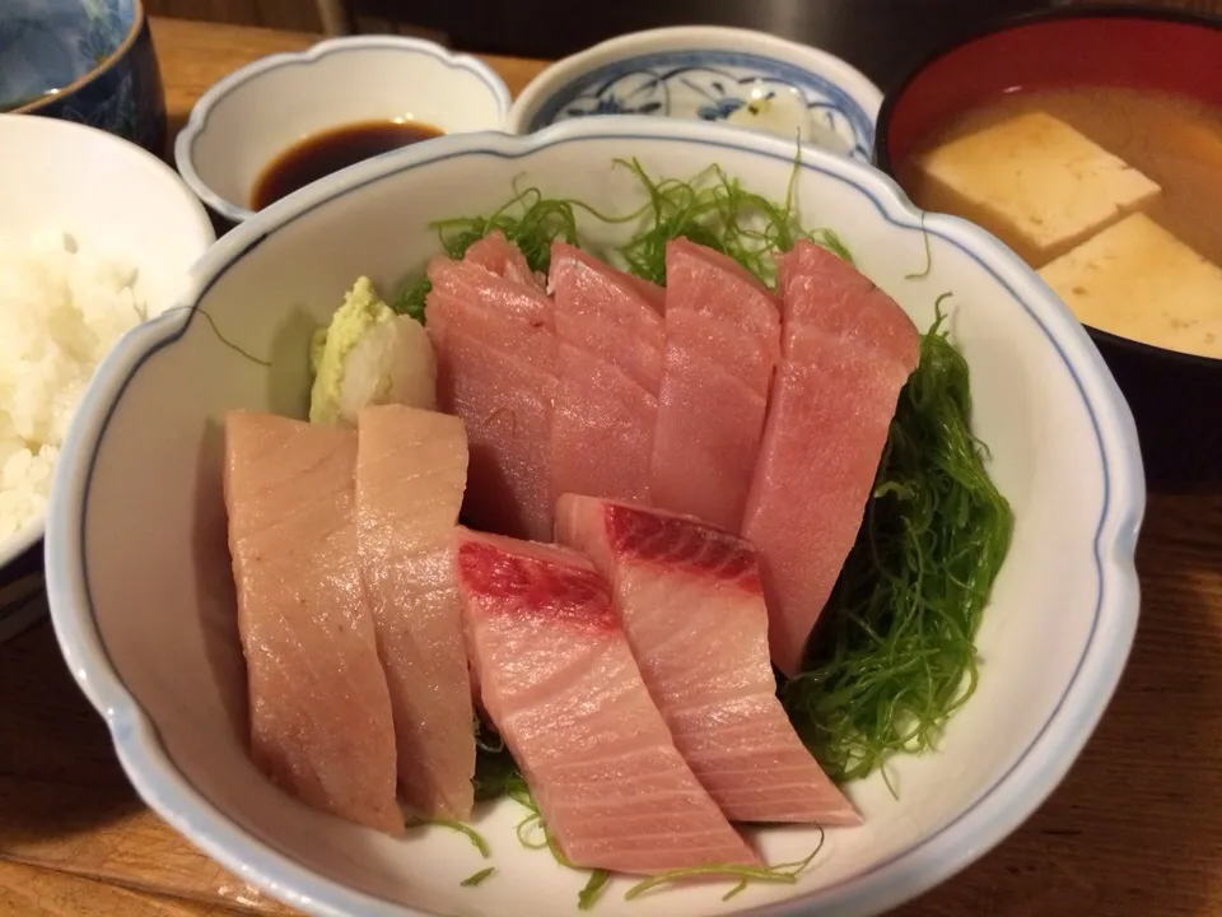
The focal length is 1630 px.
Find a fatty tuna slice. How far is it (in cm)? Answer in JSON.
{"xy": [822, 436], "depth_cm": 28.9}
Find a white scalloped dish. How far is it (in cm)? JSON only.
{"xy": [327, 105], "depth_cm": 44.4}
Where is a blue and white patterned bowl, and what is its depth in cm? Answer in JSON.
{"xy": [709, 87], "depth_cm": 42.6}
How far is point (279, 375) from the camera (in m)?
0.313
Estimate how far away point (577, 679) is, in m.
0.275
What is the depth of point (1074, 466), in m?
0.282
